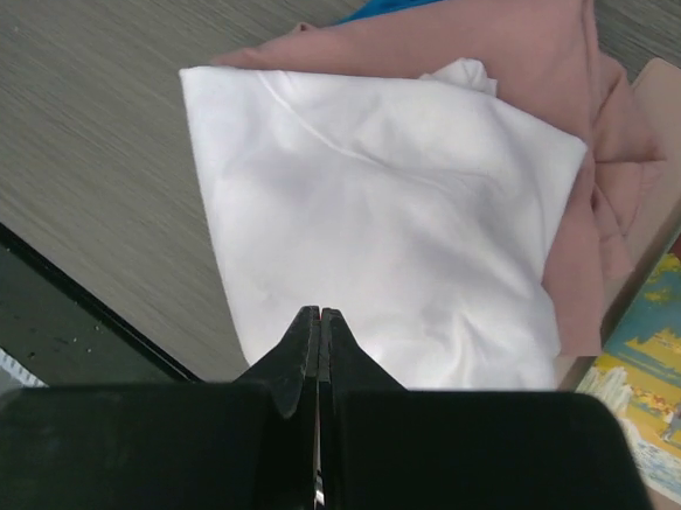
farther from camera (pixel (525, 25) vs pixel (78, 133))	pixel (78, 133)
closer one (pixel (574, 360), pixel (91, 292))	pixel (574, 360)
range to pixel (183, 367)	43.0 centimetres
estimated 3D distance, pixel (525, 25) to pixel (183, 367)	38.6 centimetres
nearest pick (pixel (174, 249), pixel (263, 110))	pixel (263, 110)
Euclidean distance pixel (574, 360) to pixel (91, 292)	42.3 centimetres
